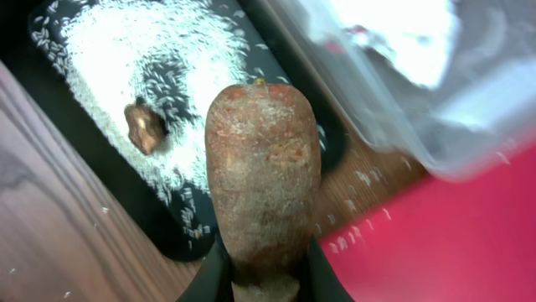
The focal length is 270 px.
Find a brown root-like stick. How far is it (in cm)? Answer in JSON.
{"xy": [261, 168], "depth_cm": 6.5}
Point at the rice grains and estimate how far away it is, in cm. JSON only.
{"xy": [110, 50], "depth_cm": 23.8}
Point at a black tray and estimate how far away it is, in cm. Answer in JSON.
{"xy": [126, 201], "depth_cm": 23.1}
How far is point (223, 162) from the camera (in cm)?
6.8
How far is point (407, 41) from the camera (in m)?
0.22
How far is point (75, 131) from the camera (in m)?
0.23
